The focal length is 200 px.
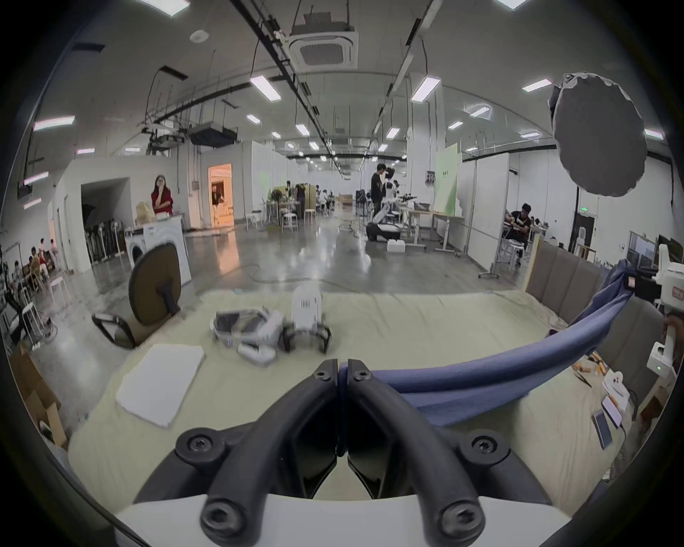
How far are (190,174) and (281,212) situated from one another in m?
3.765

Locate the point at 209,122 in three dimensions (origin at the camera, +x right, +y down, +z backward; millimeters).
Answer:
(-3892, -4435, -3922)

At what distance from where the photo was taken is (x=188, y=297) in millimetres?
1793

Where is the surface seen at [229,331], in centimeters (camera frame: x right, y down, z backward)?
(-38.1, 19.3, -59.5)

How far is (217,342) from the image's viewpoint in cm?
61.4

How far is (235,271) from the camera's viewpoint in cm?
254.8

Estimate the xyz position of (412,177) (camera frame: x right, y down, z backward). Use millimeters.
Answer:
(1971, -2698, -5048)

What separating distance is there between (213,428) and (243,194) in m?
6.995

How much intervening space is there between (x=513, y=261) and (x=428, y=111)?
4.790 m

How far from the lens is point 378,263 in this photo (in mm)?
2872

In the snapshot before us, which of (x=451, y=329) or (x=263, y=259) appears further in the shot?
(x=263, y=259)

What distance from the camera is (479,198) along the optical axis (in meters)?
2.661

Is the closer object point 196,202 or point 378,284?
point 378,284

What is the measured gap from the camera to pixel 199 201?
5684 mm

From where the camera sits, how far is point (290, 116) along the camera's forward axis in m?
5.384

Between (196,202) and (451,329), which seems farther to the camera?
(196,202)

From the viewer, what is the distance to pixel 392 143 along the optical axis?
6.119m

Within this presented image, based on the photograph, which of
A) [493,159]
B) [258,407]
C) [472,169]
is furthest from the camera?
[472,169]

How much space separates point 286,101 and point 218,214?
176.26 inches

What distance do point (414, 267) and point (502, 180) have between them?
1.802 m

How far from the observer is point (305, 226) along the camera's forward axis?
219.19 inches

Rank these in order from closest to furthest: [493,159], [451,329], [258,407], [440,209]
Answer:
[258,407] → [451,329] → [493,159] → [440,209]

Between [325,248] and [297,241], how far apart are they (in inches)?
32.39
